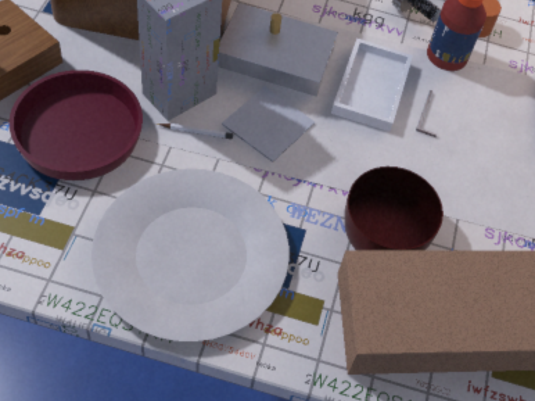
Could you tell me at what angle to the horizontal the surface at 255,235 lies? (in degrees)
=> About 19 degrees.
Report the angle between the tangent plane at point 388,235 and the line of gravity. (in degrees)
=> About 90 degrees.
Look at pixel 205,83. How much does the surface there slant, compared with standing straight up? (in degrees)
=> About 0 degrees.
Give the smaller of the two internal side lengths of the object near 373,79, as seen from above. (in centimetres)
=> About 6.2 centimetres.
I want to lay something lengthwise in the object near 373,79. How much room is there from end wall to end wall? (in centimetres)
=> About 10.3 centimetres.
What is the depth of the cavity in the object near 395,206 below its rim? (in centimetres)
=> About 4.0 centimetres.
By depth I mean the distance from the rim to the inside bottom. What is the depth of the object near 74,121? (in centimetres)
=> About 2.2 centimetres.
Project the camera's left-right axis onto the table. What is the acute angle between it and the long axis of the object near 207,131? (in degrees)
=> About 8 degrees.
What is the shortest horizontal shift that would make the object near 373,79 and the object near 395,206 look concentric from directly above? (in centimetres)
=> About 19.4 centimetres.
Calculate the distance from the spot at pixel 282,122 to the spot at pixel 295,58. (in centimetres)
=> About 8.3 centimetres.
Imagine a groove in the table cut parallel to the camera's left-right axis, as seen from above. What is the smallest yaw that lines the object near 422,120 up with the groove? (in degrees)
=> About 69 degrees.
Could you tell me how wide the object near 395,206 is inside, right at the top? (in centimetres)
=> About 9.7 centimetres.
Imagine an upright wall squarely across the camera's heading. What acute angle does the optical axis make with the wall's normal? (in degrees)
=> About 57 degrees.
